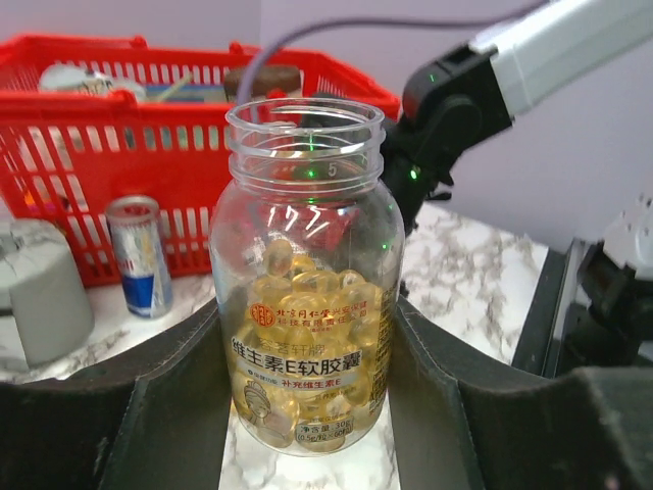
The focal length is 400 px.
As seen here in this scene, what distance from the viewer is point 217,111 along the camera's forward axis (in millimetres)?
393

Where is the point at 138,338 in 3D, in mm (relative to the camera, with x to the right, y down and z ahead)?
(-212, 98, 441)

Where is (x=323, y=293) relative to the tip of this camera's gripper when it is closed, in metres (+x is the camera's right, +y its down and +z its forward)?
(0.005, -0.009, -0.058)

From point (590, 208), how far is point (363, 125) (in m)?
0.75

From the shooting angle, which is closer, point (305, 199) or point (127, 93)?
point (305, 199)

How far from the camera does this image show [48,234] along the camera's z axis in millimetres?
385

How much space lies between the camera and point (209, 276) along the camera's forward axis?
540 mm

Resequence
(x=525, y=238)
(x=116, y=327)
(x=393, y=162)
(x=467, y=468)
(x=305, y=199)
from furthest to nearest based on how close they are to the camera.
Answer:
1. (x=525, y=238)
2. (x=116, y=327)
3. (x=393, y=162)
4. (x=305, y=199)
5. (x=467, y=468)

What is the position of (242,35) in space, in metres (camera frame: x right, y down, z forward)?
(-0.185, -0.455, 0.842)

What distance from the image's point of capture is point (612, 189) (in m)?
0.65

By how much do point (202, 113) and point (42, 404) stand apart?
387mm

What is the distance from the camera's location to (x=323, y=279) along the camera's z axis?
9.0 centimetres

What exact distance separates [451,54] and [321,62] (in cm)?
41.3

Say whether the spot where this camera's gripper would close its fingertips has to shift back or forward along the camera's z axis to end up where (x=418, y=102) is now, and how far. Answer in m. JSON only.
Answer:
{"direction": "forward", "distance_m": 0.138}

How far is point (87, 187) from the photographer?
407 millimetres

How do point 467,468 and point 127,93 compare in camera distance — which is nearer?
point 467,468

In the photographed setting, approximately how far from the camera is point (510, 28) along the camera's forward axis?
0.927 feet

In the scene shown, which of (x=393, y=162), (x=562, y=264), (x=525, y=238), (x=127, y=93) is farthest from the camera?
(x=525, y=238)

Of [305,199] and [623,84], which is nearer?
[305,199]

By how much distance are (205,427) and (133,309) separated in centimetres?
40.4

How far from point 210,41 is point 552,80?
2.314 ft

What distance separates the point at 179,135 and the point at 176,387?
1.216 feet

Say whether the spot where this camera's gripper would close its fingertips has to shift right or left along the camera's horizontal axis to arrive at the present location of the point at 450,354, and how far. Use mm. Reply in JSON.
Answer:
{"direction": "right", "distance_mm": 33}

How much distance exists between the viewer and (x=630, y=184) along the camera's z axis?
2.091ft

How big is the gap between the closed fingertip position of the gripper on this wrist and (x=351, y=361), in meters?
0.05

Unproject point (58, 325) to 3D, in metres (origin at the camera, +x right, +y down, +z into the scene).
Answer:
(-0.267, 0.074, 0.390)

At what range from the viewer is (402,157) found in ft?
1.03
